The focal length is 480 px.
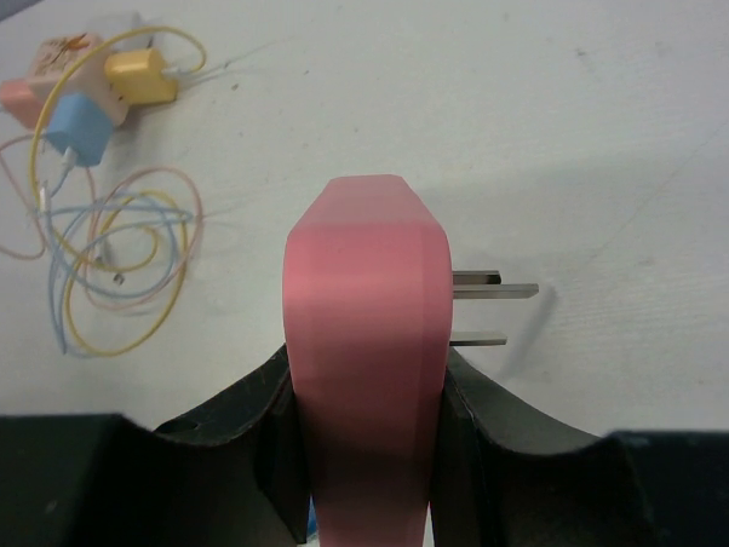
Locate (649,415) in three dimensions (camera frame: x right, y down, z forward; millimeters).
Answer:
(146, 73, 237)

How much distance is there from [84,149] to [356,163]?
0.764ft

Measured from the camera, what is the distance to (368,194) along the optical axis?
131mm

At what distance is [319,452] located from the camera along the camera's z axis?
102mm

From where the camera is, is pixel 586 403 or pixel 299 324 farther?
pixel 586 403

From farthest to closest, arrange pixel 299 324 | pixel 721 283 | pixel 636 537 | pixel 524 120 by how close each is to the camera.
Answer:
pixel 524 120 > pixel 721 283 > pixel 299 324 > pixel 636 537

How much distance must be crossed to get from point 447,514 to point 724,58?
29.4cm

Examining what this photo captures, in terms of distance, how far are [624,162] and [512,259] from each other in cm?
8.2

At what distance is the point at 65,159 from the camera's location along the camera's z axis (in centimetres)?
38.7

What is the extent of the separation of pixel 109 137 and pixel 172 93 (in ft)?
0.220

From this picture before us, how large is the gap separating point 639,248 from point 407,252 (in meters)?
0.222

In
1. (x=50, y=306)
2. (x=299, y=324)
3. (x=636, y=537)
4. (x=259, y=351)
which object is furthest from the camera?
(x=50, y=306)

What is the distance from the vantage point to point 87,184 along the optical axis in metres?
0.467

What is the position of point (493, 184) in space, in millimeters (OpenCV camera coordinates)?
(80, -55, 296)

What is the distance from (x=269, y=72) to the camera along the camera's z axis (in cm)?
39.5

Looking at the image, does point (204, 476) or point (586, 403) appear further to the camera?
point (586, 403)

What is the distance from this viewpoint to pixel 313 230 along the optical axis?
0.088m

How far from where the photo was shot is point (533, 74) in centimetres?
29.9

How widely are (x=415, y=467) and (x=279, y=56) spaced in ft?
1.227

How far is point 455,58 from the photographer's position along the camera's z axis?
325 mm

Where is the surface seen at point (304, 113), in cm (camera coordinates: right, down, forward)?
(-4.6, -12.4, 37.1)

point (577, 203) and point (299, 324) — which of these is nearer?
point (299, 324)

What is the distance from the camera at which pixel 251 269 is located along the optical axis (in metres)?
0.362
